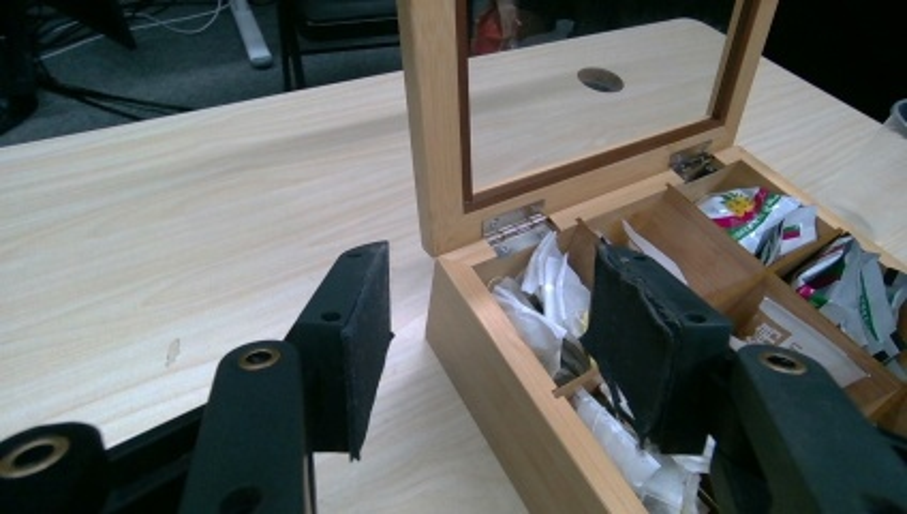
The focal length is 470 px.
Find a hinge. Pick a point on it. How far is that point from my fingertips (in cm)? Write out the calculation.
Where the fingertips would meet: at (492, 287), depth: about 11.4 cm
Hinge: at (514, 230), depth: about 23.2 cm
Ahead = object depth - fingertip depth = 23.2 - 11.4 = 11.8 cm
Right of the fingertips: about 2.1 cm
Down from the fingertips: about -2.1 cm
Straight-line distance = sqrt(ahead^2 + right^2 + down^2) = sqrt(11.8^2 + 2.1^2 + (-2.1)^2) = 12.2 cm
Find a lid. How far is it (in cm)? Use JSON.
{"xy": [548, 123], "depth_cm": 23.0}
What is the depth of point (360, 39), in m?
1.036
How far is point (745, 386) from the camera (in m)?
0.064
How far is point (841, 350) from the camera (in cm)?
20.9
